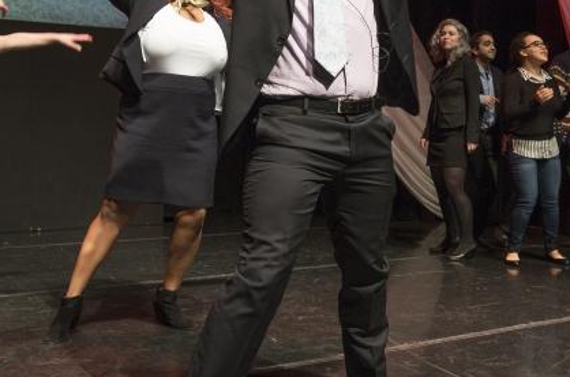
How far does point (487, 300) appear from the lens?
3772 mm

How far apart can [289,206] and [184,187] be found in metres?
1.18

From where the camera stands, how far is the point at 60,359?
110 inches

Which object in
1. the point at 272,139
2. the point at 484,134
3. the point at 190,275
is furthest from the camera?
the point at 484,134

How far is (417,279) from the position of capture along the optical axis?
4263mm

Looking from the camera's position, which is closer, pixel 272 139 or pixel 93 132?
pixel 272 139

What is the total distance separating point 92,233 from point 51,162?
320cm

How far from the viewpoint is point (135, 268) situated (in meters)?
4.53

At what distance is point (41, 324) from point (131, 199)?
74 centimetres

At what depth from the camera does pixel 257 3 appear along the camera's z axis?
1871 millimetres

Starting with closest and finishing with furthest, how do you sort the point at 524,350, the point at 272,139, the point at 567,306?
1. the point at 272,139
2. the point at 524,350
3. the point at 567,306

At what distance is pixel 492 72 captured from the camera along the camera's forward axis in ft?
18.0

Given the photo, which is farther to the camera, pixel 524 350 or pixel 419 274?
pixel 419 274

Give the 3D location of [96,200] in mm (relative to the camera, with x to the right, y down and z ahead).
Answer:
(-1443, 88, 6235)

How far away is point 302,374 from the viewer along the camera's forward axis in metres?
2.62

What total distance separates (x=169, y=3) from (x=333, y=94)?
4.17 feet

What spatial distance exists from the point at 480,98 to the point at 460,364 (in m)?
2.81

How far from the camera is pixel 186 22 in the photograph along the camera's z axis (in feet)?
9.75

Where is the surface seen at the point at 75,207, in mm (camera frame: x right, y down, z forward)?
(-1577, 138, 6159)

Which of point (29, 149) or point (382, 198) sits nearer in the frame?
point (382, 198)

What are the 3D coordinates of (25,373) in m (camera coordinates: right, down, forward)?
(-0.83, 0.59, 2.65)

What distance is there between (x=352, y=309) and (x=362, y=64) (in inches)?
26.5

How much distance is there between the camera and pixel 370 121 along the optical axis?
6.57 feet
